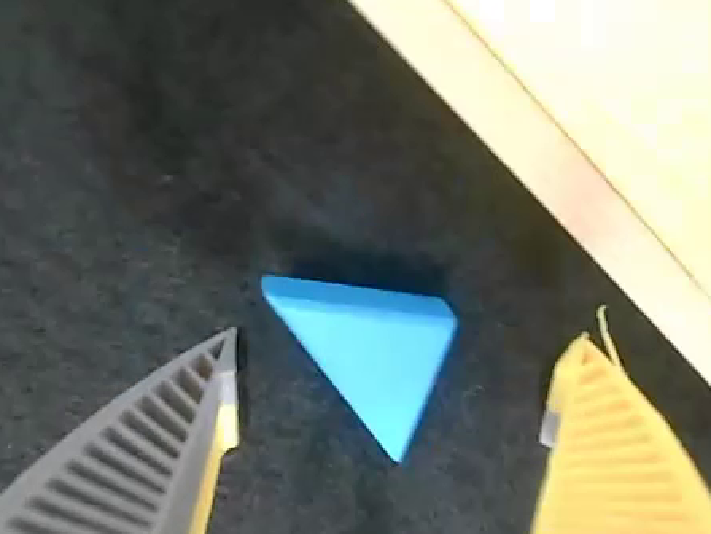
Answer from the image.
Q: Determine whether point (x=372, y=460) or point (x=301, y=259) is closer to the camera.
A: point (x=301, y=259)
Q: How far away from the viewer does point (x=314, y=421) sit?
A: 14.6 cm
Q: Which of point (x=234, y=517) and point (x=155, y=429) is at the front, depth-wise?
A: point (x=155, y=429)
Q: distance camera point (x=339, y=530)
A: 15.9 cm
